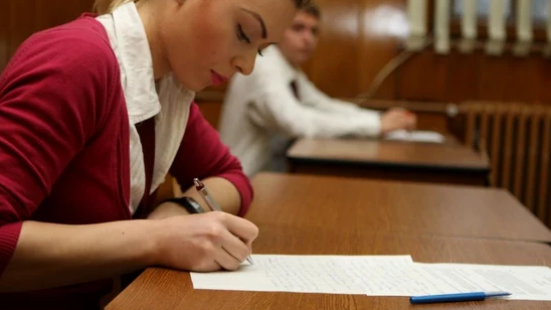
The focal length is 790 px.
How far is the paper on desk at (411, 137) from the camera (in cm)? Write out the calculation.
Edges: (385, 135), (445, 137)
Physical span ≈ 25.9 cm
Apparent span = √((445 - 385)² + (137 - 135)²) = 60 px
Depth = focal length · physical span / apparent span = 790 · 25.9 / 60 = 341.0 cm
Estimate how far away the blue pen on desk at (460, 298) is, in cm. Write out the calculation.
Edges: (409, 301), (510, 293)
Physical span ≈ 12.7 cm
Apparent span = √((510 - 409)² + (301 - 293)²) = 101 px
Depth = focal length · physical span / apparent span = 790 · 12.7 / 101 = 99.3 cm
